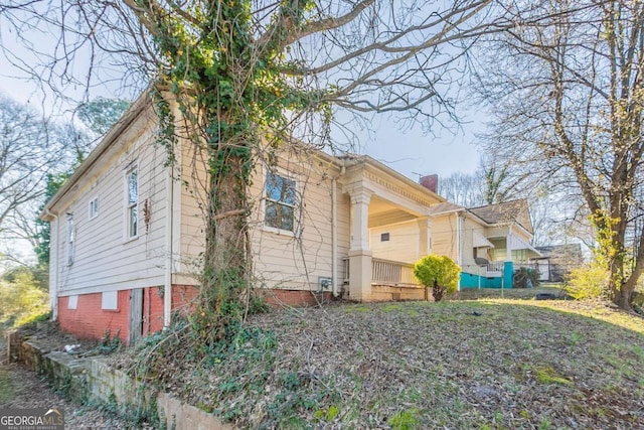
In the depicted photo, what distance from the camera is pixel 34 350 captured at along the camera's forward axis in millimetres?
7957

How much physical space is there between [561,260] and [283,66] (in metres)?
15.2

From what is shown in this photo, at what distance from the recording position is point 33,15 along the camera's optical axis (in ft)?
12.7

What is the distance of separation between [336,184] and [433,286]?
3.70m

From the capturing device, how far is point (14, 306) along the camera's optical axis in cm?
1672

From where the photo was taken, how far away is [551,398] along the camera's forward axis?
2730 mm

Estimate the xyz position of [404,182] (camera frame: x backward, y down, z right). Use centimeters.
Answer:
(-988, -91, 233)

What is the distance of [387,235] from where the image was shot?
1441 cm

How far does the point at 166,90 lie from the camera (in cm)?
484

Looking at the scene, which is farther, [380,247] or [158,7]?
[380,247]

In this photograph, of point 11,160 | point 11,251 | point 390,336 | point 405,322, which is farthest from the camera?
point 11,251

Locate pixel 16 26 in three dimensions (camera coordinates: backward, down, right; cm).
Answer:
(-381, -206, -334)

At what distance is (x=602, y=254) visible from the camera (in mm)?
8180

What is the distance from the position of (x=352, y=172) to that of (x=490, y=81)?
12.2 feet

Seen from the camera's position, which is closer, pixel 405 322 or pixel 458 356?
pixel 458 356

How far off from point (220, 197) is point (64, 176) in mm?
16873

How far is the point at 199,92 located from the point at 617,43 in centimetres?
900

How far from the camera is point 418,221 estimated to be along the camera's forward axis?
37.9 ft

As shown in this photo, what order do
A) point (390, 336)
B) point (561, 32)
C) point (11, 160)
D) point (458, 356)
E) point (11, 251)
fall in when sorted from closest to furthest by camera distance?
point (458, 356) < point (390, 336) < point (561, 32) < point (11, 160) < point (11, 251)

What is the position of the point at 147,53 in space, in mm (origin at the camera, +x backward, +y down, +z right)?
(-4590, -2124, -2304)

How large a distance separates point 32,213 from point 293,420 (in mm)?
23560

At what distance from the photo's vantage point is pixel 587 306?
7.80 meters
